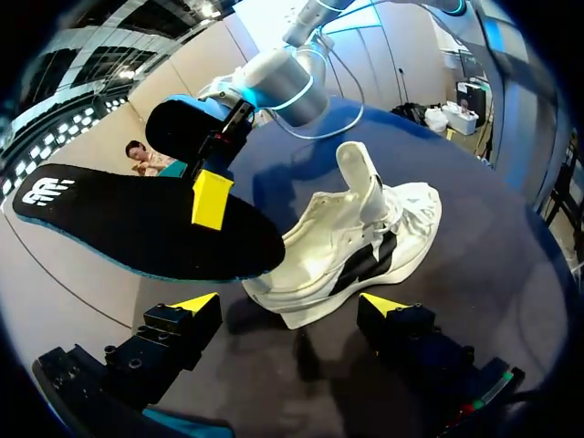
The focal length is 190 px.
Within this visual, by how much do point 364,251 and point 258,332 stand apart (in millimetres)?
188

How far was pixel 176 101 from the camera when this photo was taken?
0.451ft

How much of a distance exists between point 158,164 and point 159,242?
73.62 inches

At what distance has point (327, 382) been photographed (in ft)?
0.551

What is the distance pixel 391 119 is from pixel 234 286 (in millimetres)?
622

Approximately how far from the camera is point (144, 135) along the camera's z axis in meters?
1.903

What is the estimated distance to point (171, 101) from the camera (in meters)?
0.135

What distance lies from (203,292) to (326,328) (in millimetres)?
245

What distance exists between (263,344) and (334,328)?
0.334ft

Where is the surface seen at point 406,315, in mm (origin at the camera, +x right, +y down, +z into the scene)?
(53, 42, 69)

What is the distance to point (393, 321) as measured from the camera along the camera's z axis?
68 mm

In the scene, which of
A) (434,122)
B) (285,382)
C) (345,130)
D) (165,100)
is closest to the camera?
(165,100)

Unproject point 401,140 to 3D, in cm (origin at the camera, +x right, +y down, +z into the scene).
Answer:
(28.2, -20.9, 39.6)

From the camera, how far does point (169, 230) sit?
0.099 m

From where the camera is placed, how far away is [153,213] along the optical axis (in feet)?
0.323

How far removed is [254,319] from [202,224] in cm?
20.2

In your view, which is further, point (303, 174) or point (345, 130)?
point (345, 130)

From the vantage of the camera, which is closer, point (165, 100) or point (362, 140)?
point (165, 100)

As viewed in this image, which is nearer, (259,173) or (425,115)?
(259,173)

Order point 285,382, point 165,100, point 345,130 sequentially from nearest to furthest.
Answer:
point 165,100
point 285,382
point 345,130

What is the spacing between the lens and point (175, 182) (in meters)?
0.125

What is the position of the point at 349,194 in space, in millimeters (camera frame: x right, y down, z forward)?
(64, -31, 200)

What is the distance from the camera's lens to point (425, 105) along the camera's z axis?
68.38 inches
